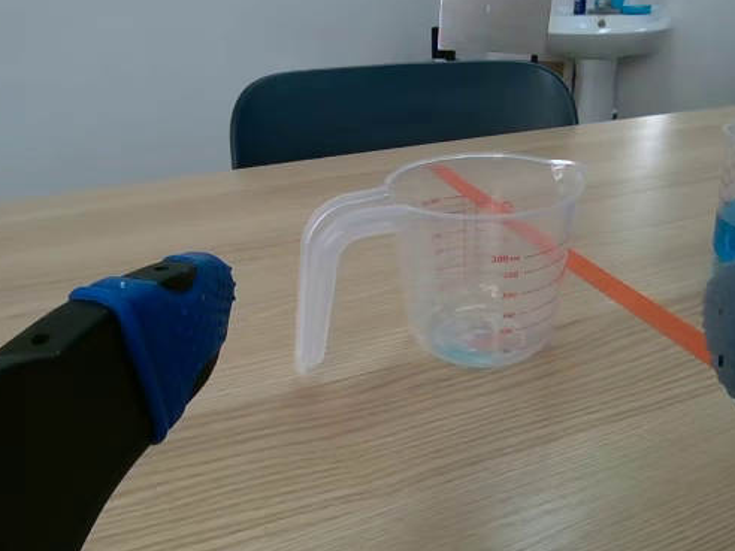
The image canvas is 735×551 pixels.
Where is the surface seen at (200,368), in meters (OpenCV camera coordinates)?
(-0.029, 0.017, 0.107)

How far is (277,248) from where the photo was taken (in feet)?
1.424

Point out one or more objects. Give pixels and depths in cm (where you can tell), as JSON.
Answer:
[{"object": "blue chair", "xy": [395, 100], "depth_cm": 74.5}, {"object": "clear cup", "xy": [475, 257]}]

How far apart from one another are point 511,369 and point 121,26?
1499mm

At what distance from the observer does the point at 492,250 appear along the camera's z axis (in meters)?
0.238

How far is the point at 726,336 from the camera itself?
0.094 m

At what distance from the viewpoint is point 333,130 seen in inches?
28.35

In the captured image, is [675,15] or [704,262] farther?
[675,15]

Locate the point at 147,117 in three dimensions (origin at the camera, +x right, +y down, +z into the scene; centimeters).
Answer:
(-56.7, -41.0, 157.2)

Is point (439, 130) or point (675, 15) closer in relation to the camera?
point (439, 130)

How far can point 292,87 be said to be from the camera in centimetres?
71.5

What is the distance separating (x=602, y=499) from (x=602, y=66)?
2.544m

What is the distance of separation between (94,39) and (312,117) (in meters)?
0.999

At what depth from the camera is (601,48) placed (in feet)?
7.470

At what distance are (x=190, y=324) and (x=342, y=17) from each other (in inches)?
72.65

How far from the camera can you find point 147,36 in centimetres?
150.4

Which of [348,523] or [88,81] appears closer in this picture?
[348,523]

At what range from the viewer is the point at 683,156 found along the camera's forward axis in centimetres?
59.2
